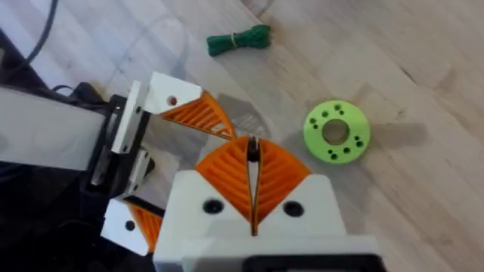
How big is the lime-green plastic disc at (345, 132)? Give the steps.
True size ≈ 8.8 cm
Opposite edges: (303, 132), (370, 132)
Size in the image = 370 − 303 = 67 px
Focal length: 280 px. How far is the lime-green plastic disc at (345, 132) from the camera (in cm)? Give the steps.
Distance from the camera = focal length × true size ÷ size in the image = 280 × 8.8 ÷ 67 = 36.8 cm
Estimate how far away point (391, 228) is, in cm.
38.3
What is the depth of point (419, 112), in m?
0.372
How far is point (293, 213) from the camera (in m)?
0.117
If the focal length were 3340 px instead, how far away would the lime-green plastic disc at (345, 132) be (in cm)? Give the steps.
Distance from the camera = focal length × true size ÷ size in the image = 3340 × 8.8 ÷ 67 = 438.7 cm
